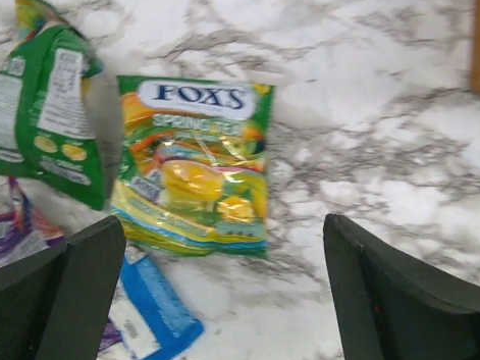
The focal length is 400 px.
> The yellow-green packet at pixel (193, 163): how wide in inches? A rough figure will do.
5
